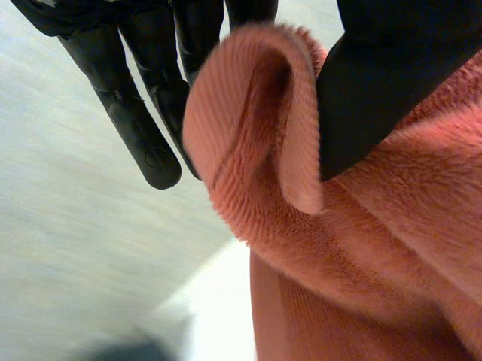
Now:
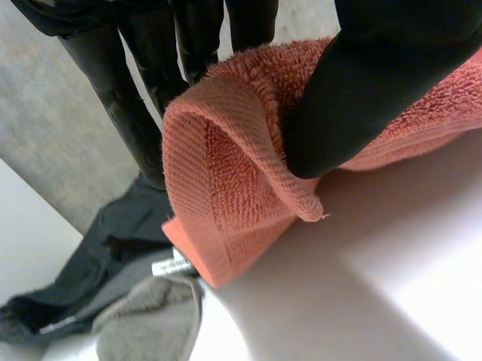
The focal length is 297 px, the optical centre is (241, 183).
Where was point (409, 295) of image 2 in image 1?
out of view
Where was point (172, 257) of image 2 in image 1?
out of view
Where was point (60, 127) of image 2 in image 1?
out of view
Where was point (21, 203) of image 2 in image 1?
out of view
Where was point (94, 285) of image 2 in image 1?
out of view
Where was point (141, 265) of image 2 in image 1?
out of view
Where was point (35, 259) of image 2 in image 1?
out of view
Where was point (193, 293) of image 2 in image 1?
out of view
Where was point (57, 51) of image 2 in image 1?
out of view
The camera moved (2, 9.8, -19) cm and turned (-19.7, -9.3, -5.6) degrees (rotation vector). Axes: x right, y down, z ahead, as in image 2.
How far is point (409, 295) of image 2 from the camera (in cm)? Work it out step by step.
In image 1: out of view, so can't triangulate
Depth by eye ≈ 18.3 cm
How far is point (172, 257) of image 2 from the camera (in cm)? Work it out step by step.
In image 1: out of view, so can't triangulate
Depth by eye ≈ 31.6 cm
